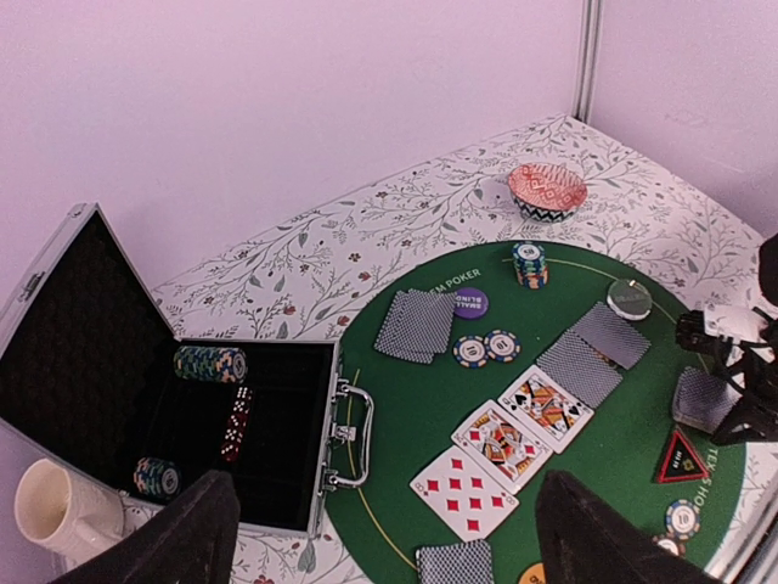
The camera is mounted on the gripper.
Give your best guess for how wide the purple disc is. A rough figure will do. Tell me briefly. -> I'd put it at 4 cm.
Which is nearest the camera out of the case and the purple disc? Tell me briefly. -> The case sits closer.
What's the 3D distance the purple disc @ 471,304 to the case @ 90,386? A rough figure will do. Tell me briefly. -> Around 42 cm, point to point.
